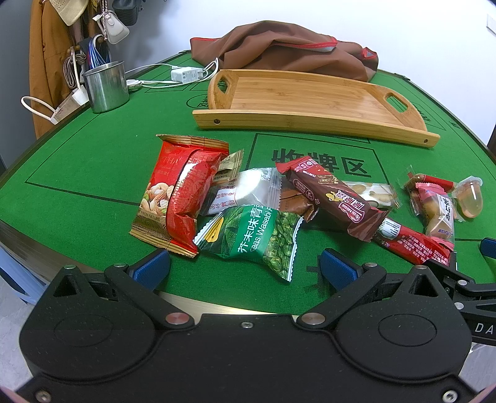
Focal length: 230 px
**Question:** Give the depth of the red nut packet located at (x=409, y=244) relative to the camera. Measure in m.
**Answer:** 0.145 m

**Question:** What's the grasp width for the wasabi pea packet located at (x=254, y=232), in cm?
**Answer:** 3.6 cm

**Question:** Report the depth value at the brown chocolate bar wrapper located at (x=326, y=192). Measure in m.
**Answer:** 0.156 m

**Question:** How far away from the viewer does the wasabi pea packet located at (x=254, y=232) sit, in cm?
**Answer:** 14.6 cm

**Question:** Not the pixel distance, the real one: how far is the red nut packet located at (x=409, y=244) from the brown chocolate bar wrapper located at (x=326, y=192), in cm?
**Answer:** 8.2 cm

